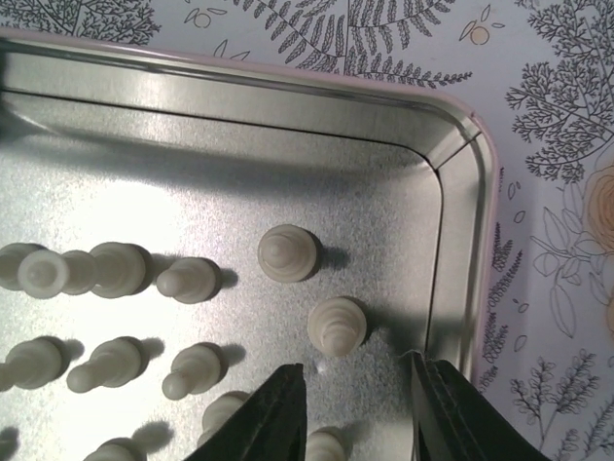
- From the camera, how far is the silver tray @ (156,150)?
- 0.147 metres
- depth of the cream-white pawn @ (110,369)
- 0.131 metres
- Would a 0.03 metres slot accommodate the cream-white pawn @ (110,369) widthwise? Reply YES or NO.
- YES
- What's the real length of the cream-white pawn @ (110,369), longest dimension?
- 0.024 metres
